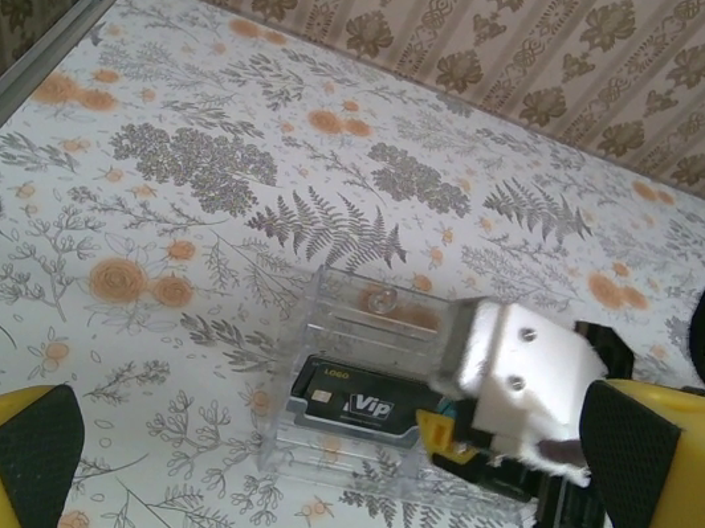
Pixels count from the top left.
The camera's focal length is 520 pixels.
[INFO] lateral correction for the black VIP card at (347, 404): right
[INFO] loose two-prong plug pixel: loose two-prong plug not found
